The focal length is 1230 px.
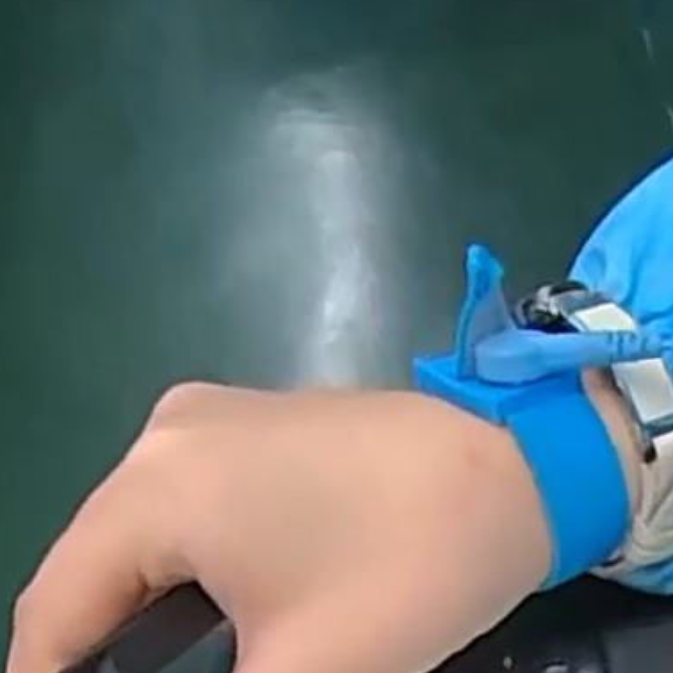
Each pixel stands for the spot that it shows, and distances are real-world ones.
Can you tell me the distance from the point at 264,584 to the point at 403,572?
2.8cm

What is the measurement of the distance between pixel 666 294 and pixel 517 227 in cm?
15.2

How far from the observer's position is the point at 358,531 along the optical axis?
240 millimetres

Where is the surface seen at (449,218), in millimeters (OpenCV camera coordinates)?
(39, -40, 419)

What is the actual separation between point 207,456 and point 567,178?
0.220 meters

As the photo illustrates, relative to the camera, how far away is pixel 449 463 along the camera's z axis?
0.241 m

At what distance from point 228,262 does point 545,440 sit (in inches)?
13.72

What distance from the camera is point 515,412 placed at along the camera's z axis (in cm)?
24.2

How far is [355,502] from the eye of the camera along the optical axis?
239mm

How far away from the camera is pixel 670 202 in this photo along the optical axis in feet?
0.962

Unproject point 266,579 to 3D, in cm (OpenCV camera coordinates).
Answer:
(-1.3, 4.7, 23.7)

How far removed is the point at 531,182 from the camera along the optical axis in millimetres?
413

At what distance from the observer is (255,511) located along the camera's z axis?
0.770ft

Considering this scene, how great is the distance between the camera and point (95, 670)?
203mm

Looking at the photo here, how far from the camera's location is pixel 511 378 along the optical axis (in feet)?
0.794

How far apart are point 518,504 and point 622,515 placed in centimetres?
2.2

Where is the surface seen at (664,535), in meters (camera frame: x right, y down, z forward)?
(0.067, 0.040, 0.244)
